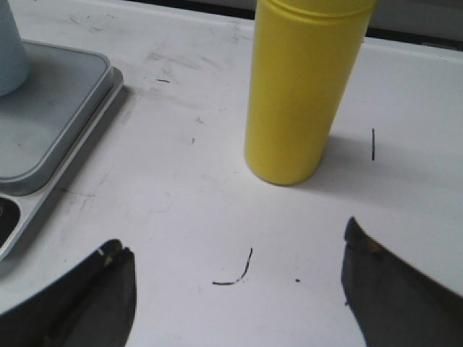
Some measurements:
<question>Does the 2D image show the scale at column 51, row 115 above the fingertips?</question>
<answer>Yes.</answer>
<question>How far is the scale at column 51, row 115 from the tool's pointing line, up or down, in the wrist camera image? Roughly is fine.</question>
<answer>On the wrist cam picture, the scale is away from where the fingers aim, vertically, by 10 mm up.</answer>
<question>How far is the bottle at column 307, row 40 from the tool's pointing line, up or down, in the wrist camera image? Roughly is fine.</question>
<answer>On the wrist cam picture, the bottle at column 307, row 40 is away from where the fingers aim, vertically, by 67 mm up.</answer>
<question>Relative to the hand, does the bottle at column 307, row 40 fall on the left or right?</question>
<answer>With the gripper as reference, the bottle at column 307, row 40 sits to the right.</answer>
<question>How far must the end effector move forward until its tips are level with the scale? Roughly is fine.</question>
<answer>Only counting the approach direction, the scale is forward of the fingertip plane by 174 mm.</answer>
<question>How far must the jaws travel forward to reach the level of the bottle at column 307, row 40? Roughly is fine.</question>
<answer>In the gripper's forward direction, the gap from the tips to the bottle at column 307, row 40 measures 93 mm.</answer>
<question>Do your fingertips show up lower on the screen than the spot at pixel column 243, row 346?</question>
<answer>No.</answer>
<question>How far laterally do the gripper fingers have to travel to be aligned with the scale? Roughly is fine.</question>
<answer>The left/right gap between the gripper fingers and the scale measures 142 mm to the left.</answer>
